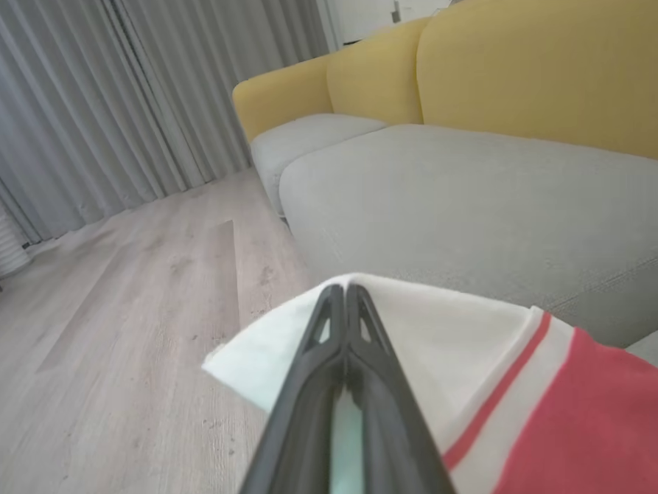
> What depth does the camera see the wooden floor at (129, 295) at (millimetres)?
Roughly 1549 millimetres from the viewpoint.
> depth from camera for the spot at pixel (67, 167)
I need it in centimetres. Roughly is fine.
297 centimetres from the camera.
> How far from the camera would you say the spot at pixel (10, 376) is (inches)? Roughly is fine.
48 inches, roughly.
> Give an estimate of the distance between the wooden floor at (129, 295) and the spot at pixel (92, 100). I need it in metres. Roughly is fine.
The distance is about 2.11 metres.
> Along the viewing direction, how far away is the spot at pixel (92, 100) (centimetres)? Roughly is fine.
Roughly 286 centimetres from the viewpoint.
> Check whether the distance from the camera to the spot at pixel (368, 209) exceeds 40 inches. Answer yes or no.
no
